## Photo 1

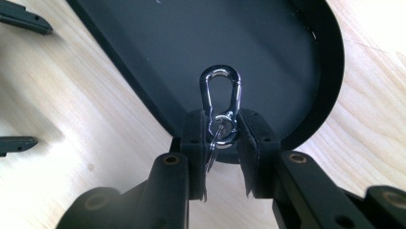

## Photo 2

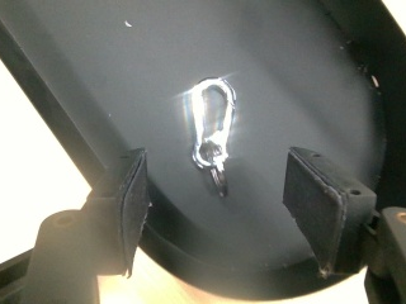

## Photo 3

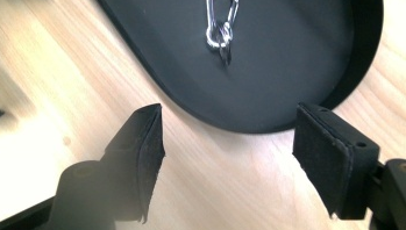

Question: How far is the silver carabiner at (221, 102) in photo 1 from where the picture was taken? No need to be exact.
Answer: It's about 184 millimetres away.

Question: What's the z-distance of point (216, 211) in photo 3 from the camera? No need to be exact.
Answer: Somewhere near 178 millimetres.

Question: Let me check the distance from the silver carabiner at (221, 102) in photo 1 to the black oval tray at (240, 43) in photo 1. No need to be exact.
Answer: Around 54 millimetres, point to point.

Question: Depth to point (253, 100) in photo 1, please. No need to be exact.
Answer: Close to 185 millimetres.

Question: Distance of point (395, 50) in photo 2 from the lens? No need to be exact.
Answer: The depth is 136 millimetres.

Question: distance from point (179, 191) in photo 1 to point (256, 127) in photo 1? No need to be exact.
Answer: 44 millimetres

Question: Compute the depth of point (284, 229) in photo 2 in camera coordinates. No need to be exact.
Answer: 152 millimetres.

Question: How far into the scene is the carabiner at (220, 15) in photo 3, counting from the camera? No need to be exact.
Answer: It's 181 millimetres away.

